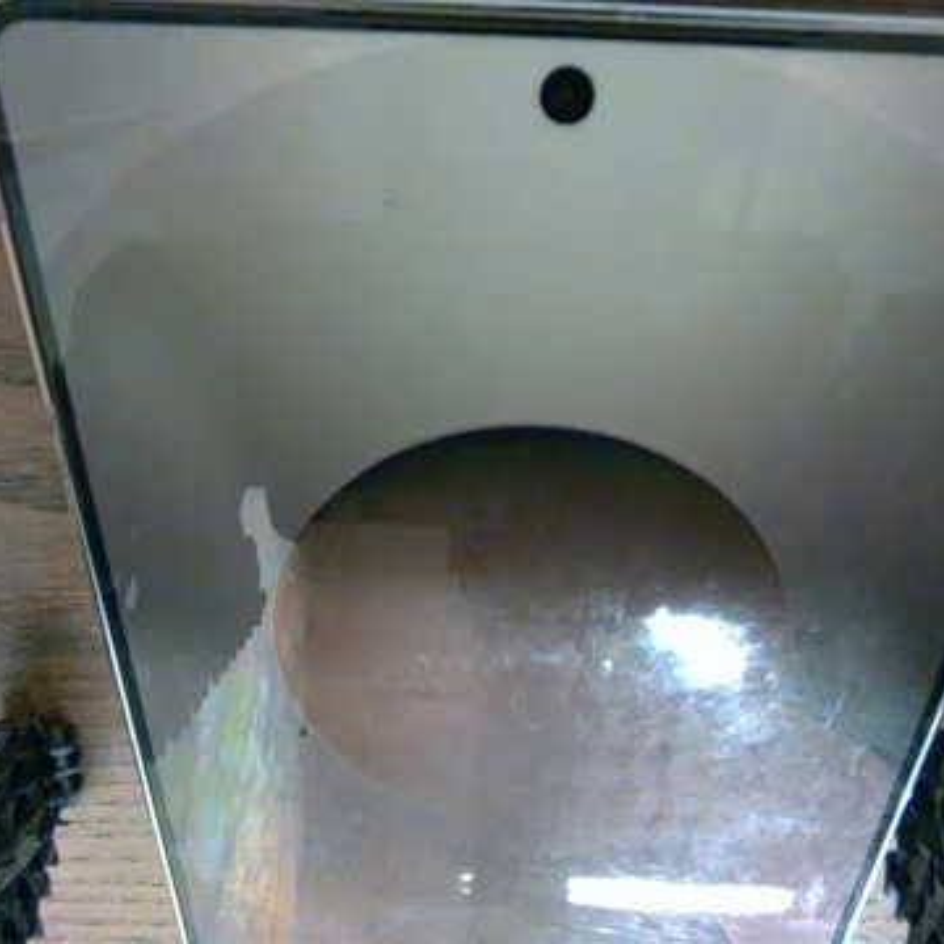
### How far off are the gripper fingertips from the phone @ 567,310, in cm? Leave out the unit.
6

